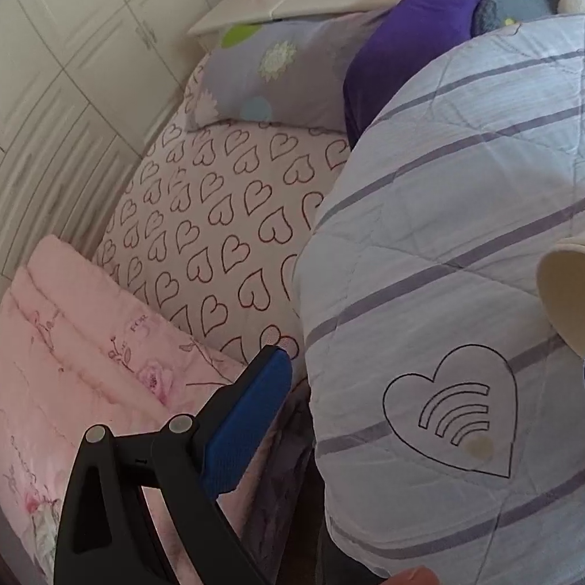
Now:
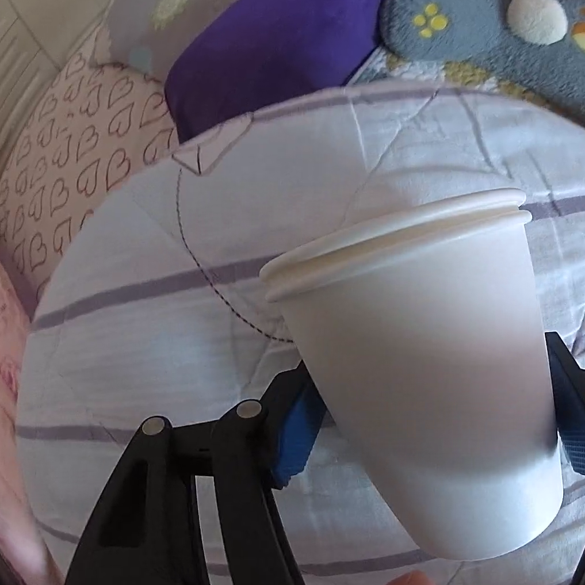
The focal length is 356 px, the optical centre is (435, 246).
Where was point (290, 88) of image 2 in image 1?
hidden
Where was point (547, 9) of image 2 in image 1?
[583, 4]
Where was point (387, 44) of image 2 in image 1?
hidden
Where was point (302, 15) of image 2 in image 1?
[438, 29]
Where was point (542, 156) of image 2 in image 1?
out of view
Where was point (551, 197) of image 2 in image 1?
out of view
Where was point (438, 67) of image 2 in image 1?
hidden
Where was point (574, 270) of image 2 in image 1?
out of view
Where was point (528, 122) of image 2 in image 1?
out of view
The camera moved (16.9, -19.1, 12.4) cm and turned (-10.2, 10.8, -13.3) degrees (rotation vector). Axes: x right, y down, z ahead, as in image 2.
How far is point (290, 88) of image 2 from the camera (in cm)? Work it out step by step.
Same point in image 1: hidden, so can't triangulate
Depth by eye ≈ 36.7 cm
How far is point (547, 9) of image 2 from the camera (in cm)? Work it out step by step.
Same point in image 1: (583, 4)
Lens distortion: too large to triangulate
Depth by eye ≈ 43.2 cm
